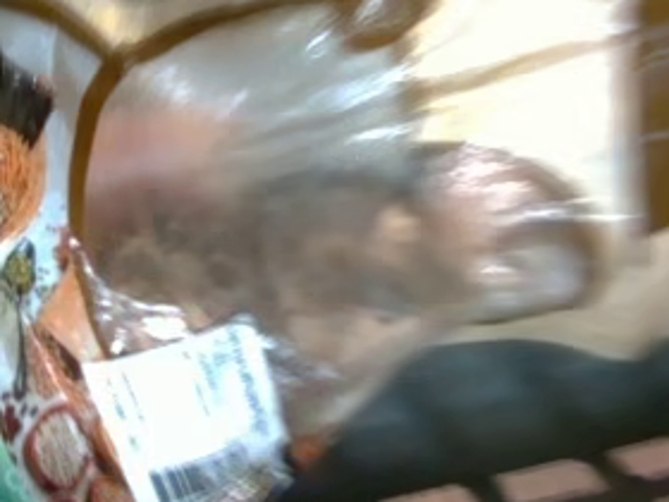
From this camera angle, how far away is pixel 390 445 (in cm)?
25.1

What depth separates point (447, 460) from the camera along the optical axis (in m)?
0.26

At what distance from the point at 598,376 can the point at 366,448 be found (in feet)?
0.25

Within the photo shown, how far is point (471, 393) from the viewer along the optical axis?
25.2 centimetres

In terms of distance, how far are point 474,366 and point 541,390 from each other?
25 mm

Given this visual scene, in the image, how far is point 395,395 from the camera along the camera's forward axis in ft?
0.81

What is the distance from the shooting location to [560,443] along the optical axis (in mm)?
265

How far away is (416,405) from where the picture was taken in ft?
0.82

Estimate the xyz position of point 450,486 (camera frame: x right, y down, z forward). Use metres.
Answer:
(0.036, 0.077, 0.260)

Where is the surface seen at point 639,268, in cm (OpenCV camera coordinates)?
(8.6, 0.6, 24.2)

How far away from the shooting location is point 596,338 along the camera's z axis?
0.817 ft

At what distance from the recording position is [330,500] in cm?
24.0

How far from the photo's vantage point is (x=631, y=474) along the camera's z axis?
248mm

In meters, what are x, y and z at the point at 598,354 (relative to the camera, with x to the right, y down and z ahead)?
(0.080, 0.033, 0.258)
